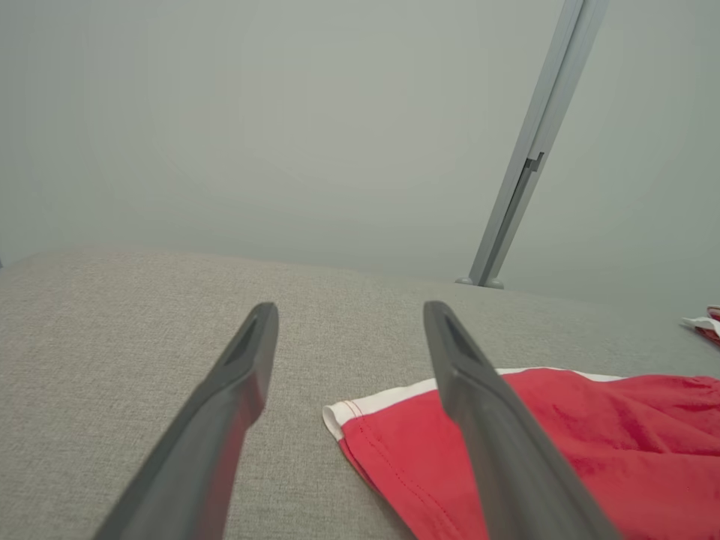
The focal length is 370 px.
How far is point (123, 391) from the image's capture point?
0.231 meters

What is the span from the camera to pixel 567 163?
0.676 metres

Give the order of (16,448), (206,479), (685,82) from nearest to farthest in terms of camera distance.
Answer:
(206,479)
(16,448)
(685,82)

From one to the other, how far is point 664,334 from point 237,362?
0.501m

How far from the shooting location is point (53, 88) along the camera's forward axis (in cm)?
52.2

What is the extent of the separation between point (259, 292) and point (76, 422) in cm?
17.8

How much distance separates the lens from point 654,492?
0.201 metres

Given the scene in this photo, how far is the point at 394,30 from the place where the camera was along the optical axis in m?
0.540

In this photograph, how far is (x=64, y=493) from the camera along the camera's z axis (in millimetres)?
174

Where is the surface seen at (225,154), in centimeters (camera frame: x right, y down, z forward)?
(-22.0, -18.9, 60.3)

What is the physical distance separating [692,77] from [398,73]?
1.681ft

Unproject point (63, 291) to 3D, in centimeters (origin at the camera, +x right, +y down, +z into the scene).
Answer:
(-26.1, 1.9, 32.0)

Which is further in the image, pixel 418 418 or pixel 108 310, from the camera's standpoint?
pixel 108 310

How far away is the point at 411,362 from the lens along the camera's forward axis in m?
0.295

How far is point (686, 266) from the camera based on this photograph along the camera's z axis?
78.5cm

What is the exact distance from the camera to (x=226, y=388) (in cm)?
7.5

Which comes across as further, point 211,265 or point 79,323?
point 211,265

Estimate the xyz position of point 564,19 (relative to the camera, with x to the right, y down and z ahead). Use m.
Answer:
(0.320, -0.391, 0.561)

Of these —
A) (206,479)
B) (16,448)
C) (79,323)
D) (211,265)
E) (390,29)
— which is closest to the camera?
(206,479)

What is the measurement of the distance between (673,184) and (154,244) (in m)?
0.981

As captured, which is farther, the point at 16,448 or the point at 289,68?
the point at 289,68

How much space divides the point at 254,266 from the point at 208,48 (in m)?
0.351

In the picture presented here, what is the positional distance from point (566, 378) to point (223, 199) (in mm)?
574
